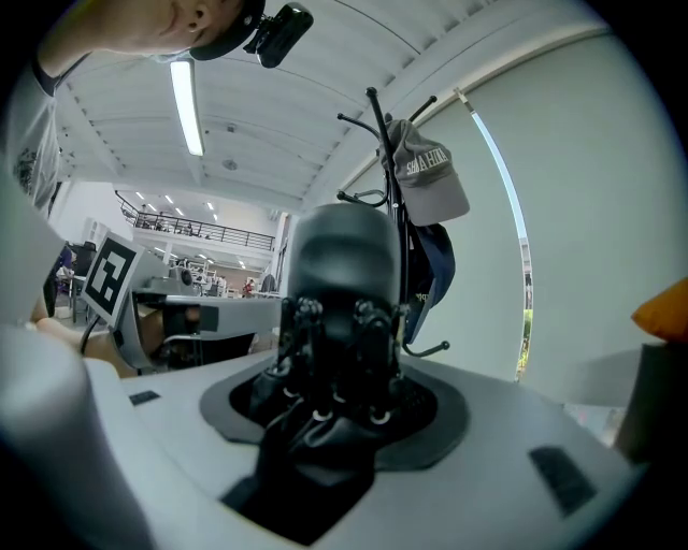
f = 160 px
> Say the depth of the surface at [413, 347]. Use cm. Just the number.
91.4
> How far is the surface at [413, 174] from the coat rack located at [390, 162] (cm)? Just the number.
8.2
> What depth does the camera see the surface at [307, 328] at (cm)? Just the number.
8.1
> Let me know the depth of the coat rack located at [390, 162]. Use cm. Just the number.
30.2
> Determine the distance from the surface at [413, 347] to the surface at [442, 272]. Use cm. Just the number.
83.9
